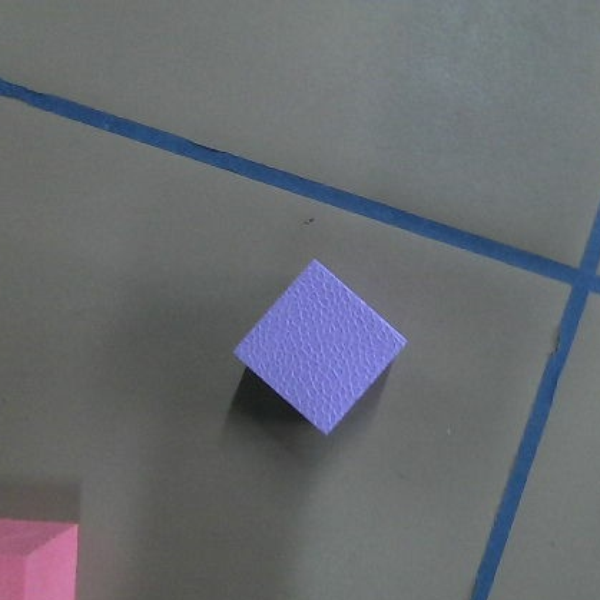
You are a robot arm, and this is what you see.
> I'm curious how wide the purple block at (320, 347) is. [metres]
0.054 m
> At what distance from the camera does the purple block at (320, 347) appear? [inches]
11.2 in
